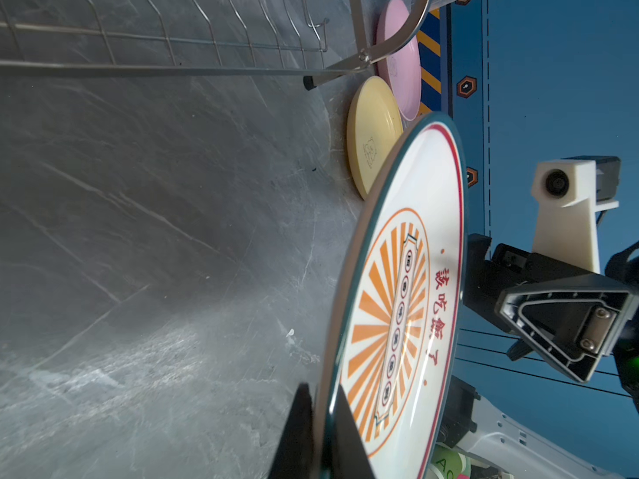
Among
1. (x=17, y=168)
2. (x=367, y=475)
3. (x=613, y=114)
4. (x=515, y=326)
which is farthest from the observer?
(x=613, y=114)

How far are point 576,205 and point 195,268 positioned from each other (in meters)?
0.300

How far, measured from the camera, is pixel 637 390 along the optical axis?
250 mm

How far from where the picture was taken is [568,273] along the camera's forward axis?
216mm

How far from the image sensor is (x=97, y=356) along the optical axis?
18.3cm

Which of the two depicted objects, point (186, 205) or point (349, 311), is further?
point (186, 205)

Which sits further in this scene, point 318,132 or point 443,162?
point 318,132

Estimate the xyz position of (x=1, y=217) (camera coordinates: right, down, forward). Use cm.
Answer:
(-16.1, -1.1, 14.8)

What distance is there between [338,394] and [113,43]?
0.769 feet

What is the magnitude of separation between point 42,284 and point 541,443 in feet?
1.859

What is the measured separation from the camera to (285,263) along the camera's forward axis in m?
0.323

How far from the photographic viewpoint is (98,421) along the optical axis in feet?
0.605

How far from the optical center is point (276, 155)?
1.013 ft

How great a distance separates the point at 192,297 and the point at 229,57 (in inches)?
7.79

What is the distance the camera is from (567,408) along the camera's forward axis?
634 millimetres

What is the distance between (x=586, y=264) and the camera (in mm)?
221

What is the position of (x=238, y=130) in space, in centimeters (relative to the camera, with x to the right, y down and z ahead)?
(-7.5, -9.3, 26.7)

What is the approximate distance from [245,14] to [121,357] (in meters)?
0.289

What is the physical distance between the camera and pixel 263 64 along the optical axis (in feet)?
0.960

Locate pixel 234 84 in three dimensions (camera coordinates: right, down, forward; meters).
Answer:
(-0.077, -0.131, 0.263)

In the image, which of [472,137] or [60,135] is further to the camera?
[472,137]

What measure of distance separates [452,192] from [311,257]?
20.6 cm

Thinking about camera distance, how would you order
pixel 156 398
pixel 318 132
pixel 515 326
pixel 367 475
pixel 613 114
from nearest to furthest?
1. pixel 367 475
2. pixel 515 326
3. pixel 156 398
4. pixel 318 132
5. pixel 613 114
